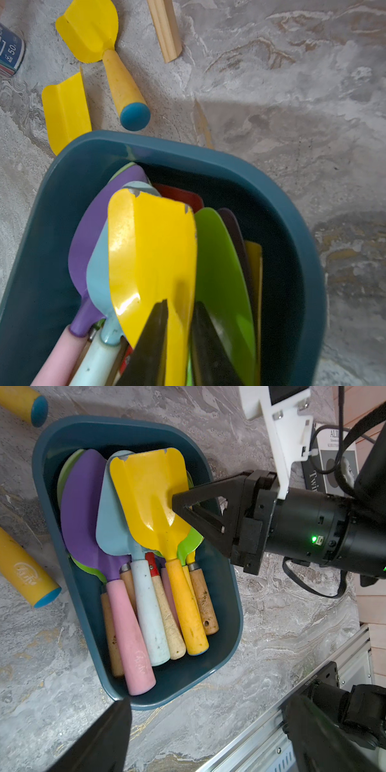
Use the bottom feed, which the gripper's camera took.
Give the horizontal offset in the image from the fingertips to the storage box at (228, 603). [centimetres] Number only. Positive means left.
-2.2

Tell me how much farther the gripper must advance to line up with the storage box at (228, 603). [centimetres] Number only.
16.9

